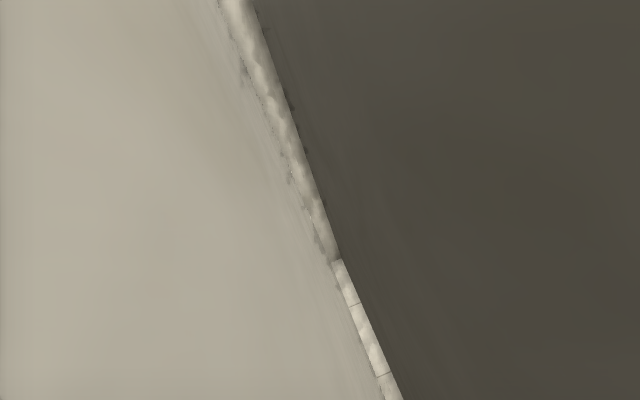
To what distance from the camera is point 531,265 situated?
5.76 inches

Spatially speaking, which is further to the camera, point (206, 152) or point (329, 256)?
point (329, 256)

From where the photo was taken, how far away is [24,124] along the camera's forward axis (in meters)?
0.039

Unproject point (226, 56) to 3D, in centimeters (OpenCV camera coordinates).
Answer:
(-14.9, -22.9, 43.9)

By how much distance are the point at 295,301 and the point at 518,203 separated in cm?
14.1

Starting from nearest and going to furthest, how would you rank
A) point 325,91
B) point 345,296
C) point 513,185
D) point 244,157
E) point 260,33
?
point 513,185 < point 244,157 < point 325,91 < point 260,33 < point 345,296

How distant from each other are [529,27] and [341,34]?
0.726ft

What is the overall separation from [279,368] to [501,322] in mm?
180

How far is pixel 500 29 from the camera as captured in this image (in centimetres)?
11.0

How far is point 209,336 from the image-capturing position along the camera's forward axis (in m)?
0.064

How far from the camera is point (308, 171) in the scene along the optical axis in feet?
6.228

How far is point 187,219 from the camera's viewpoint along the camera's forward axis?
7.7 centimetres

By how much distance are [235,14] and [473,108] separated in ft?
4.295

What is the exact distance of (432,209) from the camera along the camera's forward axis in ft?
0.783

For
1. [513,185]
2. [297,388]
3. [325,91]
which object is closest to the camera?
[297,388]

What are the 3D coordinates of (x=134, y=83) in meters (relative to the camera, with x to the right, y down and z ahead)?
(-0.053, -0.034, 0.079)

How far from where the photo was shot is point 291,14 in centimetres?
48.3

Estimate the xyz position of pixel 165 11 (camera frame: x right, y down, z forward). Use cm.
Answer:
(-8.6, -10.5, 15.3)

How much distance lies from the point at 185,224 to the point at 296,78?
75.6 cm

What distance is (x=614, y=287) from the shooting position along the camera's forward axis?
4.19 inches

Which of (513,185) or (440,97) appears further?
(440,97)

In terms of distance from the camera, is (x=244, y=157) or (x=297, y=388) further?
(x=244, y=157)

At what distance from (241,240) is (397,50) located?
0.166 metres
